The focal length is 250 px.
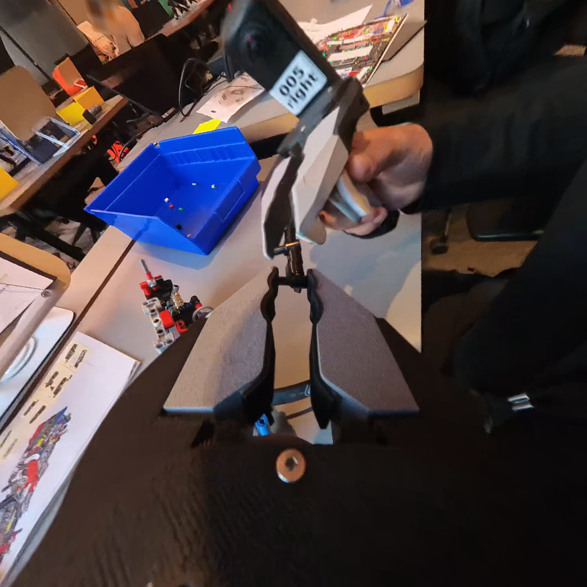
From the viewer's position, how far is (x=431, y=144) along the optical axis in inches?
7.94

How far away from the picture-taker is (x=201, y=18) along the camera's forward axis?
8.092ft

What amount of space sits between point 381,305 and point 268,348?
0.211 m

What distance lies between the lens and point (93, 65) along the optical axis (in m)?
3.072

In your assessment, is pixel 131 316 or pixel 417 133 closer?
pixel 417 133

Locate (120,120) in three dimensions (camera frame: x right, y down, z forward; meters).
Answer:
(-1.198, -1.198, 1.706)

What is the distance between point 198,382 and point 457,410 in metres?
0.070

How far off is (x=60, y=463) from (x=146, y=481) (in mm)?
412

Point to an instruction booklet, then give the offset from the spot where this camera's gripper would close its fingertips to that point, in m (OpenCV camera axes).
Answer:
[63,397], offset (-0.347, 0.172, 0.220)

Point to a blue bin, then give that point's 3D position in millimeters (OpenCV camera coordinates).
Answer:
[178,190], at (-288, -256, 614)

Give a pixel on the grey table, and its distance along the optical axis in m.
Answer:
(365, 270), 0.296 m

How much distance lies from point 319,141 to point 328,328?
0.399ft

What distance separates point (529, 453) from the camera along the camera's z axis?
0.143 m

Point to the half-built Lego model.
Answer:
(168, 311)

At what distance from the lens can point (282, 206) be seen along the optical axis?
0.549ft

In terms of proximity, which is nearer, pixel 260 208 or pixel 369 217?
pixel 369 217

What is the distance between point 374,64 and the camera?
1.333 feet

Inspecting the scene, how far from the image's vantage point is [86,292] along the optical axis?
1.703 feet

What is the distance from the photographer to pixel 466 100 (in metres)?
0.712

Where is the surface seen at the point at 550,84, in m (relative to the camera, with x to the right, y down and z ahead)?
(0.196, -0.160, 0.188)

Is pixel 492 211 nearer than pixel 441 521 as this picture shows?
No
